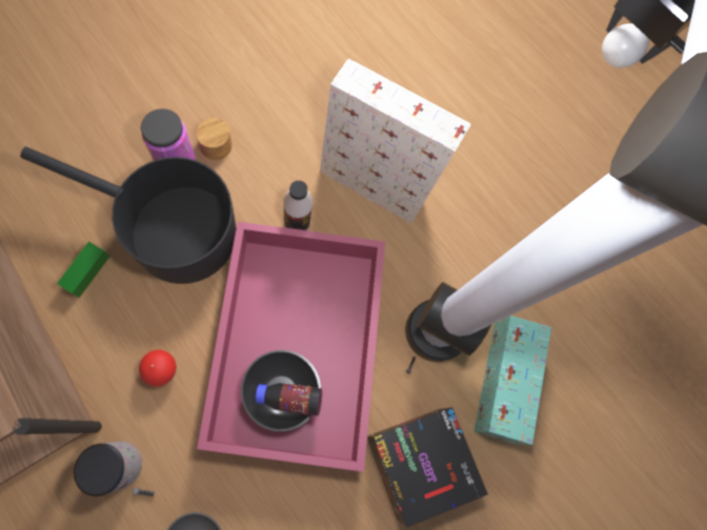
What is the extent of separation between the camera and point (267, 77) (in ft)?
3.669

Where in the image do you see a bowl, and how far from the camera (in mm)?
(271, 373), 940 mm

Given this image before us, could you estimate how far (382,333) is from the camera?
0.992m

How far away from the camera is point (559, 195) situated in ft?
3.658

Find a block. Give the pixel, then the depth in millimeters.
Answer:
(83,269), 924 millimeters

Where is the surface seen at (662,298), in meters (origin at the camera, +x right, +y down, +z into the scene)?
(0.574, 0.062, 1.076)

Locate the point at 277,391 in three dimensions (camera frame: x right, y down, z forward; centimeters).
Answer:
(-12.2, 20.1, 85.9)

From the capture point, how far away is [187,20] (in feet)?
3.729

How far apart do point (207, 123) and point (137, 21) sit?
1.060ft

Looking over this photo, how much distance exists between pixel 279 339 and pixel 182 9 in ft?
2.419

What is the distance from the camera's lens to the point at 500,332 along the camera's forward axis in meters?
0.977

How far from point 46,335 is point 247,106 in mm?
575

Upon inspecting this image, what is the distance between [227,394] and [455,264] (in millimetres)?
479

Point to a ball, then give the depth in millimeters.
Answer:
[624, 46], 771 millimeters

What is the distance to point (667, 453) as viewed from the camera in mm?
992

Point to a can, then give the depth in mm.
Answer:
(106, 468), 773 mm

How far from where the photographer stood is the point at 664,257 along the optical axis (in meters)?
1.102

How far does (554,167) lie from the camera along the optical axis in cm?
113.2
